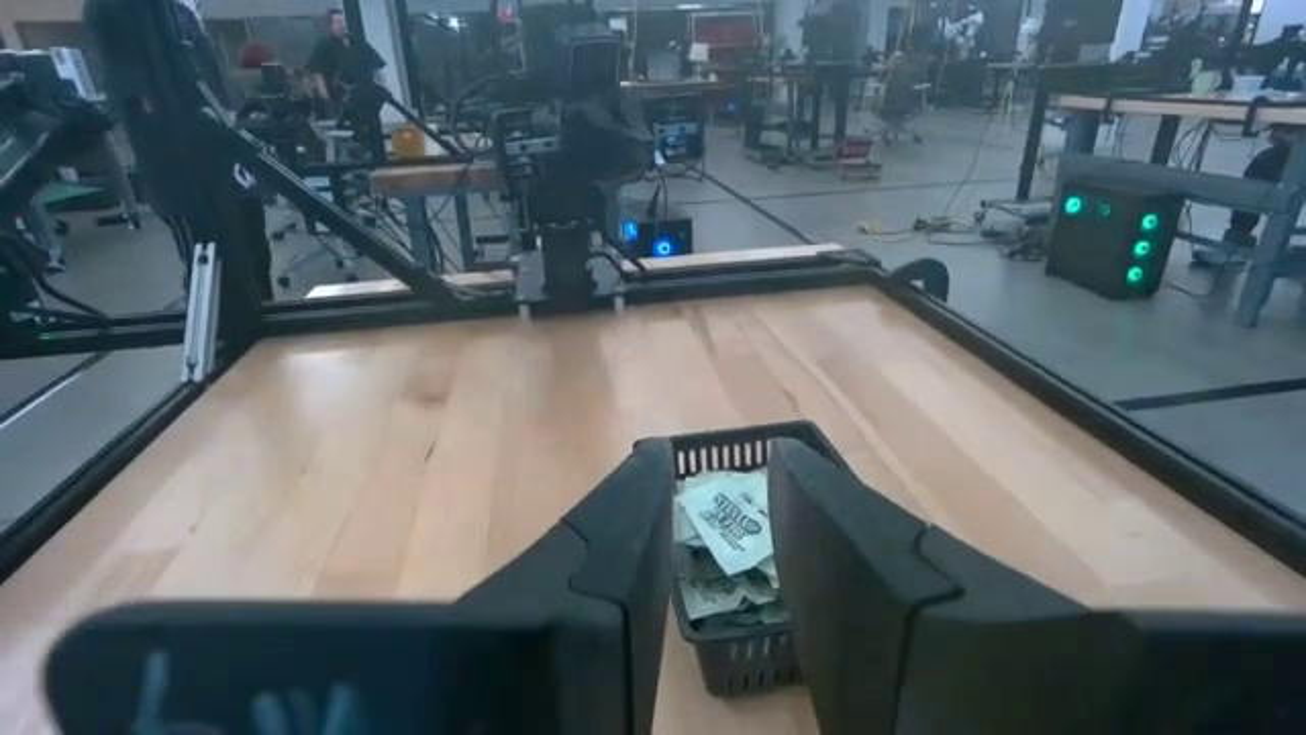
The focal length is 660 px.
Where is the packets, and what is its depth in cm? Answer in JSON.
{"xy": [725, 535], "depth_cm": 32.2}
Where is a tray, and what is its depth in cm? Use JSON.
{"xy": [719, 444], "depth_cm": 39.9}
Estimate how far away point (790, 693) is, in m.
0.293
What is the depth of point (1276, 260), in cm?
250.7
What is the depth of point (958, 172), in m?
4.370
